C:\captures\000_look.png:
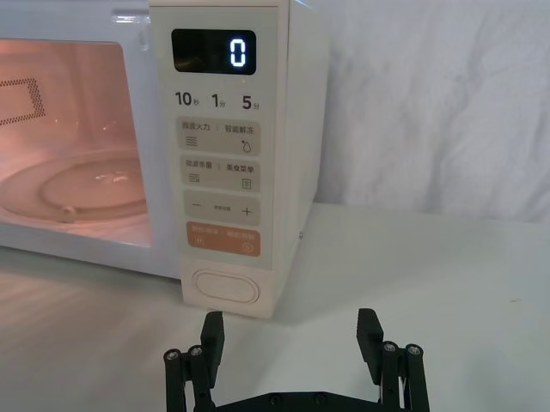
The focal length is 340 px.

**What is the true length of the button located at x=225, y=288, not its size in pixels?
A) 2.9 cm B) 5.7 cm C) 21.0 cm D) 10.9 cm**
B)

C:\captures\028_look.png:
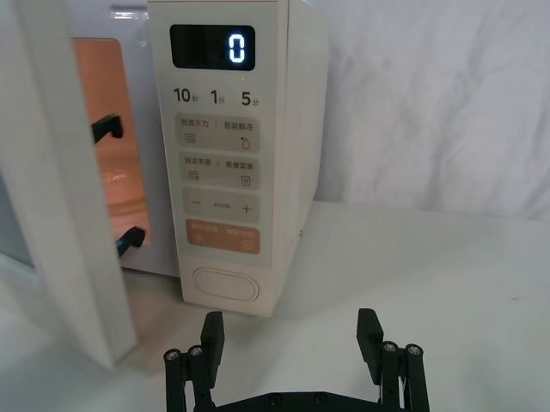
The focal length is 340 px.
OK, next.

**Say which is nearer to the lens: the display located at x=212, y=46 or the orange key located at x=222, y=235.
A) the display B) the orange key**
A)

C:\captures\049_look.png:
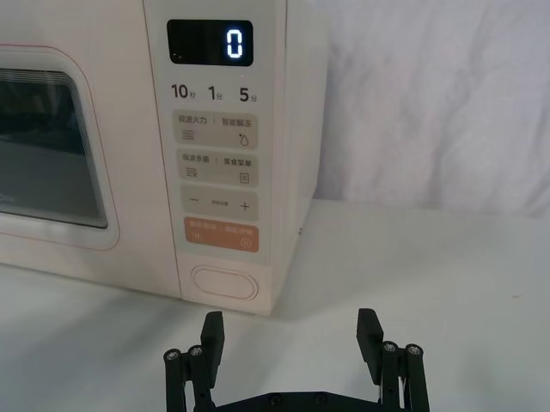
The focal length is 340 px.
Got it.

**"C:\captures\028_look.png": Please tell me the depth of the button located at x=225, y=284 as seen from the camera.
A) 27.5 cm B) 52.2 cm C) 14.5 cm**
A)

